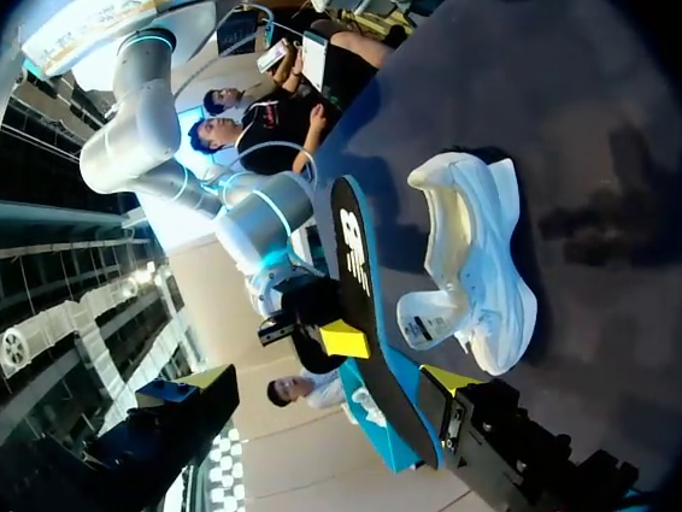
How far is pixel (121, 362) from me, looking through this camera?
(A) 474.5 inches
(B) 130.0 inches
(C) 248.4 inches
(D) 68.1 inches
(B)
Compare the depth of pixel (374, 116) and pixel (189, 88). Which is farther?
(A) pixel (374, 116)
(B) pixel (189, 88)
(B)
Along the viewing direction, how far away is pixel (398, 190)?
(A) 11.8 inches
(B) 18.9 inches
(B)
Answer this for the image: pixel (365, 399) closer to the camera than pixel (312, 142)?
(A) No
(B) Yes
(B)
Looking at this photo, what's the depth of pixel (519, 202)?
(A) 9.5 inches
(B) 5.4 inches
(A)
